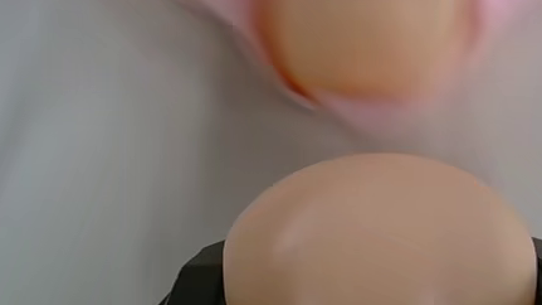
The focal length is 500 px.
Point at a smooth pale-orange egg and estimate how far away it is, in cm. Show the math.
Location: (382, 272)
Edges: (225, 289), (536, 277)
Span in pixels = √((536 − 225)² + (289 − 277)²) = 311 px
True span ≈ 4.5 cm
Depth = focal length × true span / span in pixels = 500 × 4.5 / 311 = 7.2 cm
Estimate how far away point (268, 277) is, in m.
0.068
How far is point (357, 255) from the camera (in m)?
0.068
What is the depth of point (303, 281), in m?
0.067
